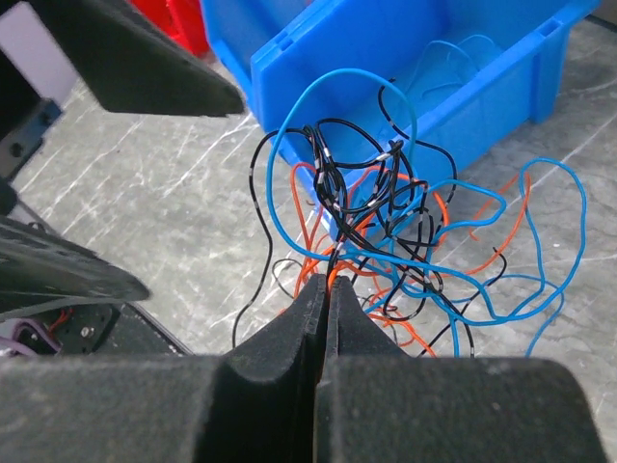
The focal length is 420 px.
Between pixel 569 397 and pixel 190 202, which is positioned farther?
pixel 190 202

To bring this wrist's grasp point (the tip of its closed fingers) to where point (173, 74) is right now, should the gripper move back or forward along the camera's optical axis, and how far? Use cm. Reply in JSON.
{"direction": "forward", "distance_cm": 3.1}

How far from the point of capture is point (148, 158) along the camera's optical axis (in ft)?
1.825

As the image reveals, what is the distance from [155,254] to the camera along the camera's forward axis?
1.650 feet

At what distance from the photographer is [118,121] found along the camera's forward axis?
0.609 metres

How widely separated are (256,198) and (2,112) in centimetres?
28.1

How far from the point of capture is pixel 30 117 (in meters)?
0.192

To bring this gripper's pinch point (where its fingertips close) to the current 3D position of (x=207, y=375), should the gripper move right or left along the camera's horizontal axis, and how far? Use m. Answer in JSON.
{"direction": "left", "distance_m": 0.016}

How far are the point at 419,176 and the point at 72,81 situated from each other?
0.648 metres

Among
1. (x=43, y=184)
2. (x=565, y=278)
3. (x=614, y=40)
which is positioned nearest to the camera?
(x=565, y=278)

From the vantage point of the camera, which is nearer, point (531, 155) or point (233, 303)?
point (531, 155)

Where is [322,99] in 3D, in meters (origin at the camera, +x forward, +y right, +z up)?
(0.405, 0.014, 0.128)

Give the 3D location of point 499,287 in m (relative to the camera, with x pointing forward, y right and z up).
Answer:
(0.323, 0.154, -0.045)

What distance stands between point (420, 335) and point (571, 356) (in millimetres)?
111

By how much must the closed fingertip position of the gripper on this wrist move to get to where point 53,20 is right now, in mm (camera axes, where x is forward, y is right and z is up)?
(26, -110, 102)

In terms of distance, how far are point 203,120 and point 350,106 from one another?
20.2 centimetres

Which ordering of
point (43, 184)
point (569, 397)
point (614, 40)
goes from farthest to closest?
1. point (43, 184)
2. point (614, 40)
3. point (569, 397)

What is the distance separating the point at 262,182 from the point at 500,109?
253 millimetres

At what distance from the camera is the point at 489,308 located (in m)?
0.320

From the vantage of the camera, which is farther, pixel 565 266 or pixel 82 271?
pixel 565 266

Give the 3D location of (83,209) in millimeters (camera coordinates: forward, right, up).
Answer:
(587, -300, 29)

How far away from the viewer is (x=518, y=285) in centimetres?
31.6

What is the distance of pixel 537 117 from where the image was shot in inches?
13.18

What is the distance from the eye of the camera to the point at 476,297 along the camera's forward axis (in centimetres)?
32.8

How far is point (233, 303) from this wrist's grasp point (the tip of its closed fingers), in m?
0.302

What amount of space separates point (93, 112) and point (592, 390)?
0.696 metres

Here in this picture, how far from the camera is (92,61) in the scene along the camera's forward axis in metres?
0.186
